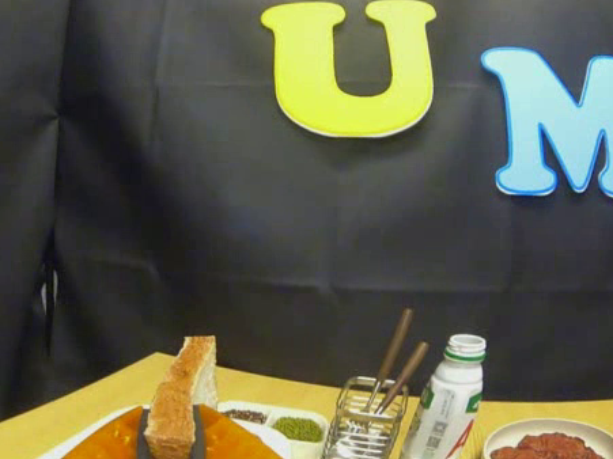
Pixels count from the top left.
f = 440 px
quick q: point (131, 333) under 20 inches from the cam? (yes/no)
No.

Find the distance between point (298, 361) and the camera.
28.1 inches.

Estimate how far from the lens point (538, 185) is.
25.8 inches.

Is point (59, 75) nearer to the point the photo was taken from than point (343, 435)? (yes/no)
No.

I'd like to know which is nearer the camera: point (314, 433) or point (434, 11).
Point (314, 433).

